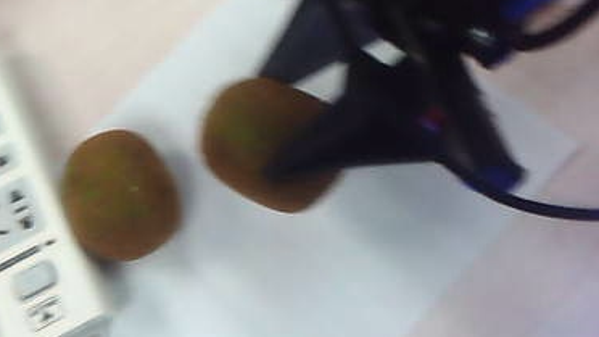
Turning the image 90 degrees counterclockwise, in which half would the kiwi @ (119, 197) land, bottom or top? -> Bottom.
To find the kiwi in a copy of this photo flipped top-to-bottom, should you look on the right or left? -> Left.
